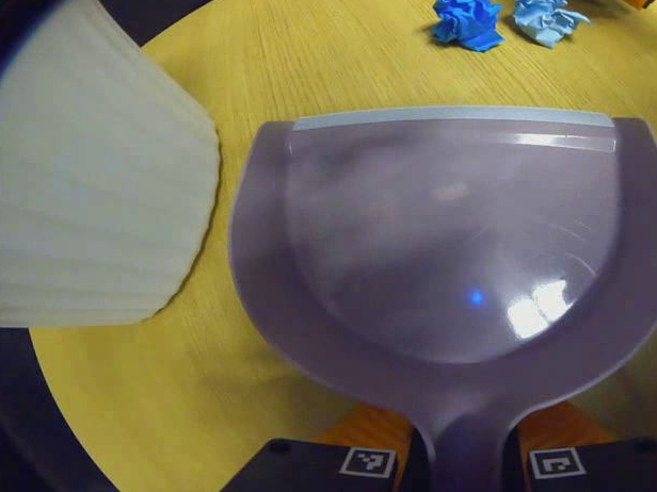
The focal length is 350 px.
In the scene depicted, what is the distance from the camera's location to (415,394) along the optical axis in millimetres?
112

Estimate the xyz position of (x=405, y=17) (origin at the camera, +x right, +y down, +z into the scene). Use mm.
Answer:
(36, -194, 199)

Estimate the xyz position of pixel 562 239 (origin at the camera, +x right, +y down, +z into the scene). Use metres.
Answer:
(0.102, -0.004, 0.125)

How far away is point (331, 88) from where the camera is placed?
20.5 centimetres

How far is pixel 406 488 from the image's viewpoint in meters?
0.066

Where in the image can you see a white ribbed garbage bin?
[79,207]

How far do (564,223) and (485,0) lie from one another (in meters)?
0.170

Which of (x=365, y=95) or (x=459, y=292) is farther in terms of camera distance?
(x=365, y=95)

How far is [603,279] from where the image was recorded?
0.366 ft

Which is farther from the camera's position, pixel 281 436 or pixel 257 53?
pixel 257 53

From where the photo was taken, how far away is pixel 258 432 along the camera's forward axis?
183 millimetres

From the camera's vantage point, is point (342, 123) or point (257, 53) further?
point (257, 53)

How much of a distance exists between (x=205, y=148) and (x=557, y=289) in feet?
0.690

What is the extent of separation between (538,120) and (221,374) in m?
0.241

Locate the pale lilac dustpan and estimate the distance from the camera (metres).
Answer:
[453, 239], 0.144 metres

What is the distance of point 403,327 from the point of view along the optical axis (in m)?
0.143

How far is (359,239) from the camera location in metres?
0.160

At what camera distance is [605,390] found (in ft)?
0.375
